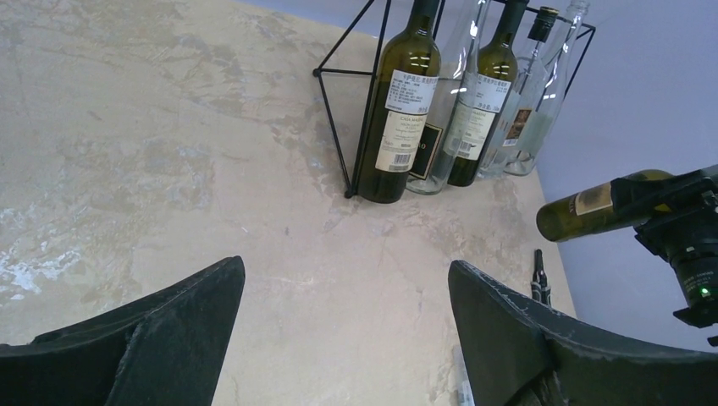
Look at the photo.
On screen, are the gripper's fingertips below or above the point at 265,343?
Above
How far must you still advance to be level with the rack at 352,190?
Approx. 27.8 centimetres
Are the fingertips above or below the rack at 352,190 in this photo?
Below
